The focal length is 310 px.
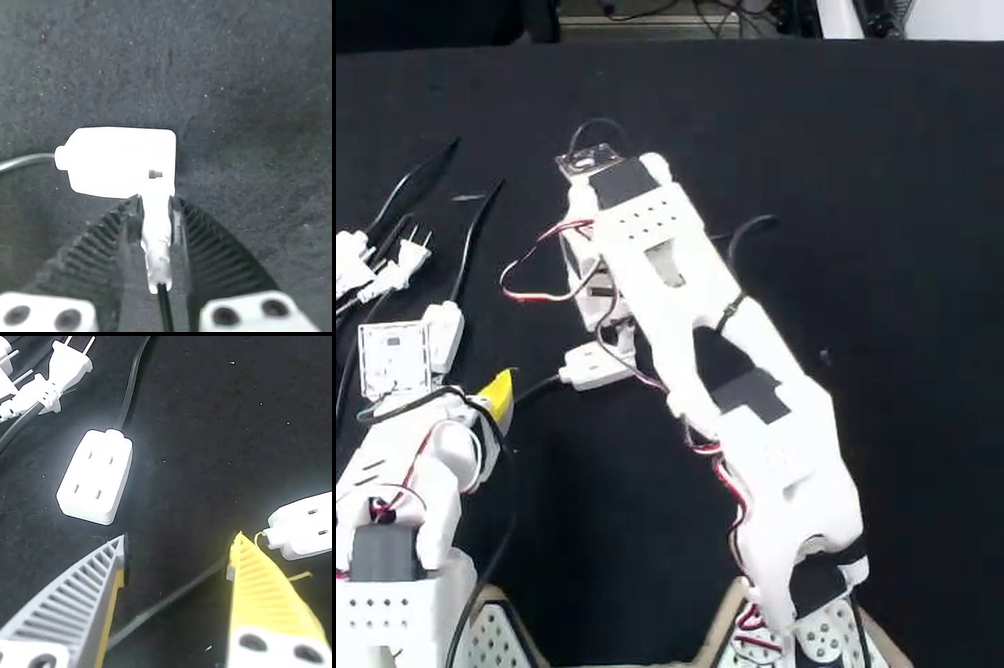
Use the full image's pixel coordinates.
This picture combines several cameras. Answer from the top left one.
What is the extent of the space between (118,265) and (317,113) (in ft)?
0.351

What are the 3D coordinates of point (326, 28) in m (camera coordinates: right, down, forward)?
(0.062, -0.053, 0.119)

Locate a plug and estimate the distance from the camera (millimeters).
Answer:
[157,255], 115 millimeters

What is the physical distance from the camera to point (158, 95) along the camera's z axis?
138 mm

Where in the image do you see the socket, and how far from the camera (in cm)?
(118, 162), 14.3 cm

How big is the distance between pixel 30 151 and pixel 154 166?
0.214 ft

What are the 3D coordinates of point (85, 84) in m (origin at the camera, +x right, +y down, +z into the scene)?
(-0.035, -0.035, 0.137)

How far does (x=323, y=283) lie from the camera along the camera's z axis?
20.7 cm

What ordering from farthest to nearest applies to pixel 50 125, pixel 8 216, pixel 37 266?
pixel 37 266
pixel 8 216
pixel 50 125

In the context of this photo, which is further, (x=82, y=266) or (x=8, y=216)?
(x=8, y=216)

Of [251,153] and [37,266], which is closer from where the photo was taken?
[251,153]

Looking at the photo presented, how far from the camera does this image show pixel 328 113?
13.9 cm

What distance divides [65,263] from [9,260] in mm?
143

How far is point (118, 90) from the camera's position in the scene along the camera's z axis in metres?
0.138

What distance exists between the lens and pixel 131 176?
14.5 cm

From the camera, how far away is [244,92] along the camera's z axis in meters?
0.135

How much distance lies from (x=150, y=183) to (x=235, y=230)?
0.073 metres

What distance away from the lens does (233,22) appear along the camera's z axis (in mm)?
119

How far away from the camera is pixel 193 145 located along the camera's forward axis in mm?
152
